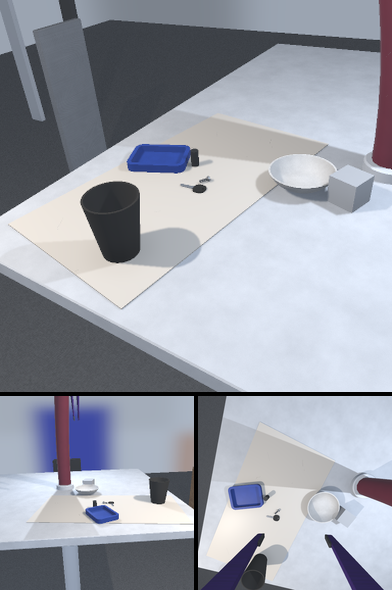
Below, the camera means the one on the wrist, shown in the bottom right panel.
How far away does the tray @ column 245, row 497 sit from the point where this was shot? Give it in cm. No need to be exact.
44 centimeters

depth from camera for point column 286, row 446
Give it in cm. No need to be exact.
41 centimeters

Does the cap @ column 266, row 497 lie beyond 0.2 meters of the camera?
Yes

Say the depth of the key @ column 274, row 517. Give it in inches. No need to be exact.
18 inches

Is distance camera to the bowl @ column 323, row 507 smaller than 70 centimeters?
Yes

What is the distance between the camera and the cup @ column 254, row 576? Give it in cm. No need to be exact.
44 centimeters

